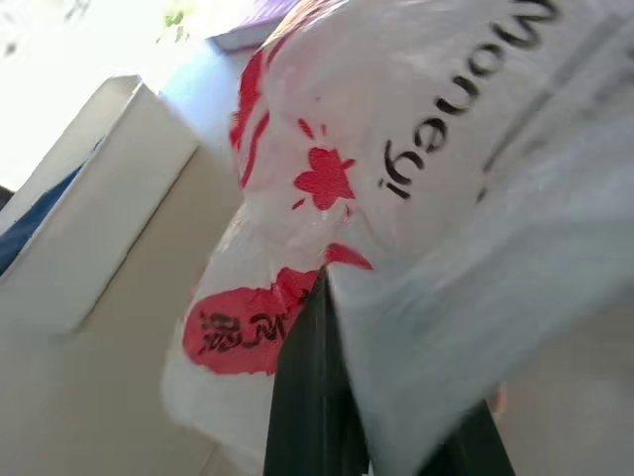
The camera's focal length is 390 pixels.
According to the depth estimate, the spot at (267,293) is 11.7 centimetres from the camera.
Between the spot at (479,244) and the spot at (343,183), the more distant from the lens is the spot at (343,183).
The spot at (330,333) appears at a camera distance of 6.6 centimetres.
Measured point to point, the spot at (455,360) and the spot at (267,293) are 6.5 centimetres apart.
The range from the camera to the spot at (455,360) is 6.4 centimetres.
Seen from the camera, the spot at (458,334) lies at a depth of 6.7 centimetres.
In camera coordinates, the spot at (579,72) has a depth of 7.5 centimetres.
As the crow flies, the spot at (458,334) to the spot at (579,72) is 5.7 centimetres.
